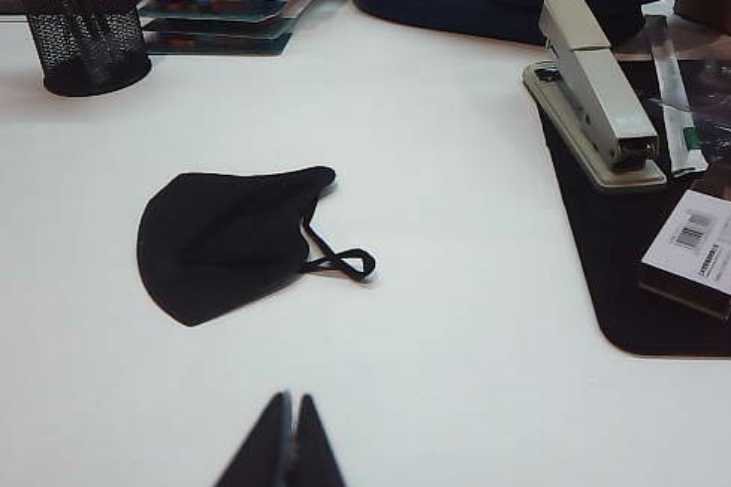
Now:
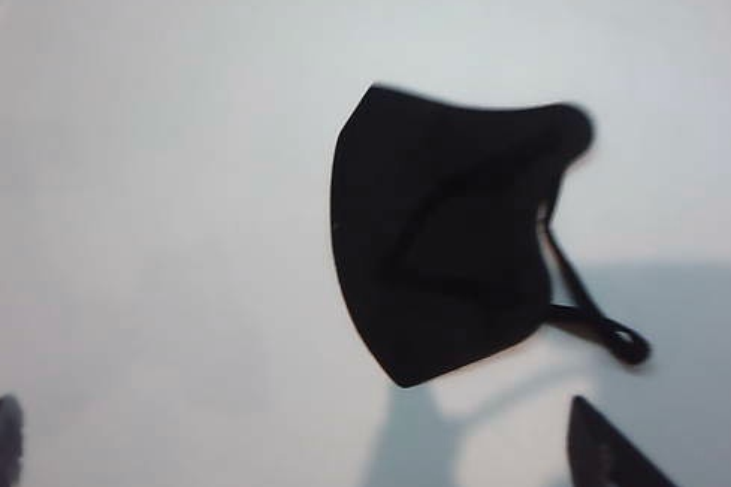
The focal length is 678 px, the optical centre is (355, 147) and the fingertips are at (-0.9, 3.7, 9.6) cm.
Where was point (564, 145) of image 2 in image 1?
[317, 183]
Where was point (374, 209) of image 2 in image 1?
[175, 232]
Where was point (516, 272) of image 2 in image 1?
[282, 248]
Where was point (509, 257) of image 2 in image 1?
[277, 242]
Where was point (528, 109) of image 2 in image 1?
[292, 172]
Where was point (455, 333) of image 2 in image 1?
[234, 288]
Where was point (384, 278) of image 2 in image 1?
[180, 267]
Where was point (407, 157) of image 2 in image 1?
[204, 203]
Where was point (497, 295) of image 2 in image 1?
[267, 262]
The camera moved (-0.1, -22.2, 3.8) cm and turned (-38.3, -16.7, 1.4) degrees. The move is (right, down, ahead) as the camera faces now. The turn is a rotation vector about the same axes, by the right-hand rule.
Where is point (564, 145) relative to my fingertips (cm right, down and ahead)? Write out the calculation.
Match in image 1: (317, 183)
Lens distortion: small
Without the rotation = (317, 183) rotated by (38.3, 16.7, -1.4) degrees = (535, -346)
Shift in y = -346 - 145 = -491 px
Pixels from centre = -346 - 147 = -493 px
Depth = (focal length × move down - pixels from centre × move ahead) / shift = (678 × (-22.2) - (-493) × 3.8) / (-491) = (-15051.6 - (-1873.4)) / (-491) = -13178.2 / (-491) = 26.8 cm
Right of the camera = (x - centre x) × depth / focal length = (564 - 355) × 26.8 / 678 = 8.3 cm
Down from the camera = (y - centre y) × depth / focal length = (145 - 147) × 26.8 / 678 = -0.1 cm
From the fingertips = (right, down, depth) - fingertips = (8.3, -0.1, 26.8) - (-0.9, 3.7, 9.6) = (9.2, -3.8, 17.2) cm
Between the fingers? no
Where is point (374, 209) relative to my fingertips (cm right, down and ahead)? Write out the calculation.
Match in image 1: (175, 232)
Lens distortion: small
Without the rotation = (175, 232) rotated by (38.3, 16.7, -1.4) degrees = (369, -258)
Shift in y = -258 - 209 = -467 px
Pixels from centre = -258 - 147 = -405 px
Depth = (focal length × move down - pixels from centre × move ahead) / shift = (678 × (-22.2) - (-405) × 3.8) / (-467) = (-15051.6 - (-1539)) / (-467) = -13512.6 / (-467) = 28.9 cm
Right of the camera = (x - centre x) × depth / focal length = (374 - 355) × 28.9 / 678 = 0.8 cm
Down from the camera = (y - centre y) × depth / focal length = (209 - 147) × 28.9 / 678 = 2.6 cm
From the fingertips = (right, down, depth) - fingertips = (0.8, 2.6, 28.9) - (-0.9, 3.7, 9.6) = (1.7, -1.1, 19.3) cm
Between the fingers? no
